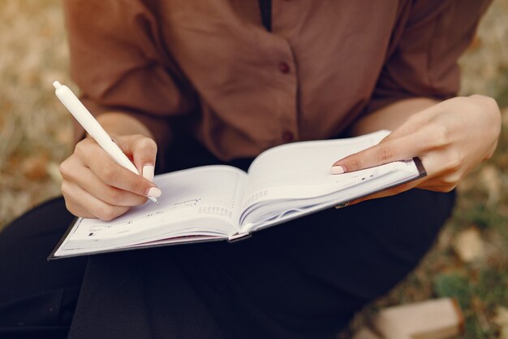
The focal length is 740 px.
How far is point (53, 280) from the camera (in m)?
0.64
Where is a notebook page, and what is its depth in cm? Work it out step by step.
Pixel: (177, 203)
Endpoints: (70, 237), (245, 180)
Size in pixels = sqrt((245 - 70)^2 + (237 - 180)^2) = 184 px
True size: about 14.8 cm
Distance = focal length * true size / size in pixels = 740 * 14.8 / 184 = 59.5 cm
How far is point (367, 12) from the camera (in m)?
0.67
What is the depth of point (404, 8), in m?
0.69
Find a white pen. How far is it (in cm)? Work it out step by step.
Pixel: (93, 127)
Endpoints: (54, 81), (157, 203)
Size in pixels = sqrt((157 - 54)^2 + (203 - 81)^2) = 160 px
True size: about 12.2 cm
Distance = focal length * true size / size in pixels = 740 * 12.2 / 160 = 56.4 cm
